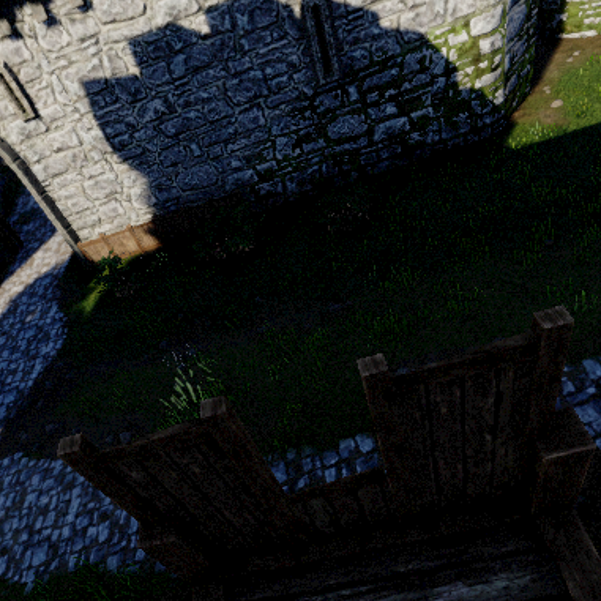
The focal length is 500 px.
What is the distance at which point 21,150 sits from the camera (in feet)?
50.4

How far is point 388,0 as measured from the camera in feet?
47.7

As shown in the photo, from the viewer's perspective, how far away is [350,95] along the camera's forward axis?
52.4 feet

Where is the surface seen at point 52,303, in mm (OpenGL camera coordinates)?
(-8788, -185, -17352)

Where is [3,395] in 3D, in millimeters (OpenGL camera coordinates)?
(-9093, -2929, -14563)

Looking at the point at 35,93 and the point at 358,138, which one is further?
the point at 358,138

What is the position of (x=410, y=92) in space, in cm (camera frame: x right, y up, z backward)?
(319, 603, -1619)

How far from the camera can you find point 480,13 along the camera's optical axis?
15.1 metres

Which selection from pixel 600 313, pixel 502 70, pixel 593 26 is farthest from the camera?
pixel 593 26

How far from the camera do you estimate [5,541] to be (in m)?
10.4

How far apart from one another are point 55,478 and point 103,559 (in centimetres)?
305

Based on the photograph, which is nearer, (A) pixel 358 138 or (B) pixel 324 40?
(B) pixel 324 40

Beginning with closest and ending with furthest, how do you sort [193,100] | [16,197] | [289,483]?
1. [289,483]
2. [193,100]
3. [16,197]

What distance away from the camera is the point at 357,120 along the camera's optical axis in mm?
16484

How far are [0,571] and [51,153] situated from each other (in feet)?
38.7

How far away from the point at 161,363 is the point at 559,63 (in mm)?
17276

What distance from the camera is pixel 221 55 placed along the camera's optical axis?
14.7 meters

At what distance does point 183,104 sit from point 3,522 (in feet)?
40.1

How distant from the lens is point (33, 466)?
11.9 m

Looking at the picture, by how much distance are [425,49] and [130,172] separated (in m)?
9.41

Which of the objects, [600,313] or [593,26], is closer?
[600,313]

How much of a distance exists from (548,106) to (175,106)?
11873mm

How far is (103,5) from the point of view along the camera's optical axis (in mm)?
13496
